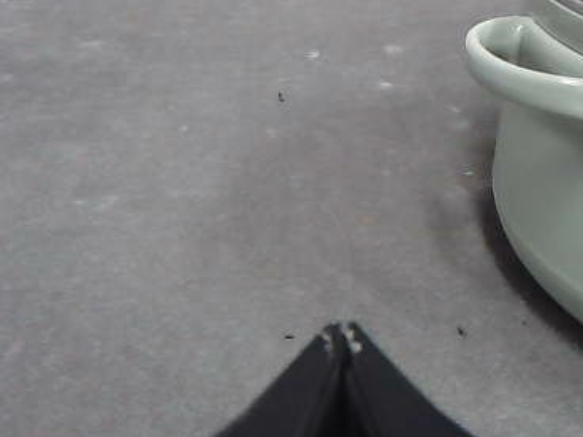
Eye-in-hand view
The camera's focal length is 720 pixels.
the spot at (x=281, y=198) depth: 0.41 m.
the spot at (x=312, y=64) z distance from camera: 0.58 m.
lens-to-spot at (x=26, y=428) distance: 0.28 m.
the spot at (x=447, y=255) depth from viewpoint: 0.35 m.
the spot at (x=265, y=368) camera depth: 0.30 m.
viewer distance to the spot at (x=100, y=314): 0.33 m.
